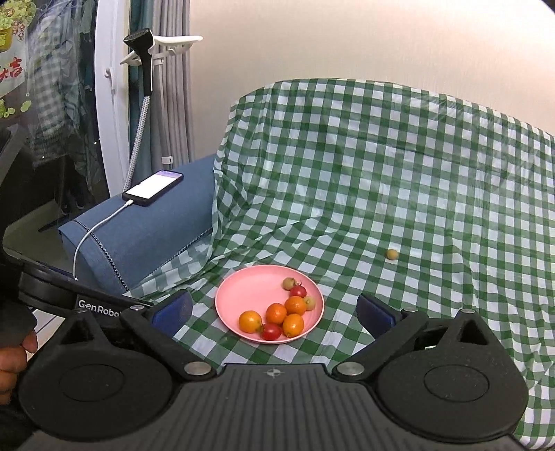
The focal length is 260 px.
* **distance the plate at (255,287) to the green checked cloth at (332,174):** 43.0 cm
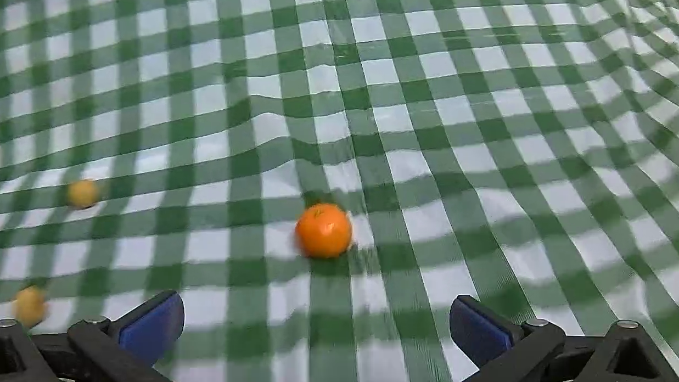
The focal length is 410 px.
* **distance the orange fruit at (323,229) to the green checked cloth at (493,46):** 28.8 cm
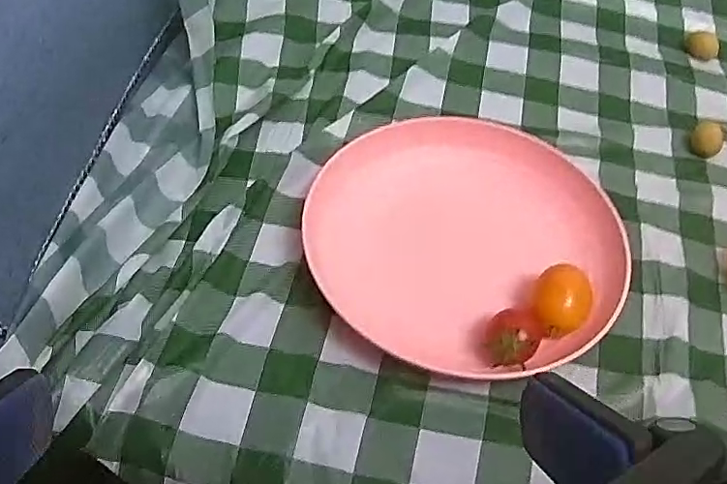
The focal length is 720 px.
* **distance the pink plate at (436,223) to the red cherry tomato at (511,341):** 10.7 cm
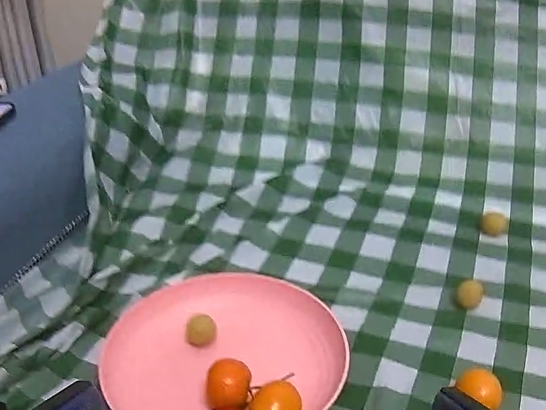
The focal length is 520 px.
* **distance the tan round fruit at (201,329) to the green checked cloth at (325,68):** 43.1 cm
